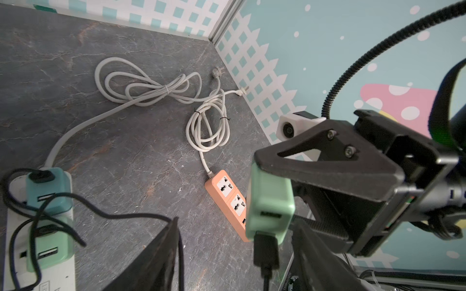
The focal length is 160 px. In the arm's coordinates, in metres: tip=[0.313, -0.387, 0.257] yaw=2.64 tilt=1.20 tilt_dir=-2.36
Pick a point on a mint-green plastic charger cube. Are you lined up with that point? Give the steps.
Mint-green plastic charger cube: pixel (270, 207)
Going straight down, the gripper lands at: (142, 256)
Error right in the picture ≈ 0.016 m
Error up in the picture ≈ 0.013 m
Picture right, in the arm's axes = (cos(yaw), sin(yaw)) = (cos(2.64), sin(2.64)) = (-0.877, 0.481)
Picture up, in the arm's axes = (-sin(yaw), cos(yaw)) = (-0.481, -0.877)
Move = error right × picture right + error up × picture up = 0.016 × (-0.877, 0.481) + 0.013 × (-0.481, -0.877) = (-0.020, -0.004) m
New position = tip + move = (0.313, -0.387) + (-0.020, -0.004) = (0.293, -0.391) m
Distance to move = √((-0.020)² + (-0.004)²) = 0.02040 m
Lined up (within 0.02 m)? 0.02040 ≥ 0.02, so no
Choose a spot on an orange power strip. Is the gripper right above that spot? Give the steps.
Orange power strip: pixel (220, 187)
Going straight down, the gripper lands at: (142, 256)
Error right in the picture ≈ 0.115 m
Error up in the picture ≈ 0.119 m
Picture right, in the arm's axes = (cos(yaw), sin(yaw)) = (cos(2.64), sin(2.64)) = (-0.877, 0.481)
Picture up, in the arm's axes = (-sin(yaw), cos(yaw)) = (-0.481, -0.877)
Move = error right × picture right + error up × picture up = 0.115 × (-0.877, 0.481) + 0.119 × (-0.481, -0.877) = (-0.158, -0.049) m
New position = tip + move = (0.313, -0.387) + (-0.158, -0.049) = (0.155, -0.436) m
Distance to move = √((-0.158)² + (-0.049)²) = 0.165 m
Lined up (within 0.02 m)? 0.165 ≥ 0.02, so no
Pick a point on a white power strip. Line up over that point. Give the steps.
White power strip: pixel (59, 280)
Going straight down, the gripper lands at: (142, 256)
Error right in the picture ≈ -0.081 m
Error up in the picture ≈ -0.024 m
Picture right, in the arm's axes = (cos(yaw), sin(yaw)) = (cos(2.64), sin(2.64)) = (-0.877, 0.481)
Picture up, in the arm's axes = (-sin(yaw), cos(yaw)) = (-0.481, -0.877)
Move = error right × picture right + error up × picture up = -0.081 × (-0.877, 0.481) + (-0.024) × (-0.481, -0.877) = (0.083, -0.018) m
New position = tip + move = (0.313, -0.387) + (0.083, -0.018) = (0.396, -0.405) m
Distance to move = √(0.083² + (-0.018)²) = 0.085 m
Lined up to begin with (within 0.02 m)? 0.085 ≥ 0.02, so no
